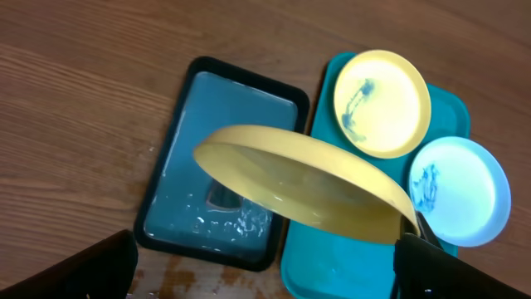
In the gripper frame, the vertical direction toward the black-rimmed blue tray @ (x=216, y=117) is down.
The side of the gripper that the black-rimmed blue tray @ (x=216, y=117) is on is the left.
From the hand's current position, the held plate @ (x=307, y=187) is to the right.
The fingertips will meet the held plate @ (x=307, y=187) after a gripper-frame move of 38mm to the right, 69mm down and 140mm forward.
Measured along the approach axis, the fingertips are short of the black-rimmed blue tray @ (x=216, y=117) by 318mm.
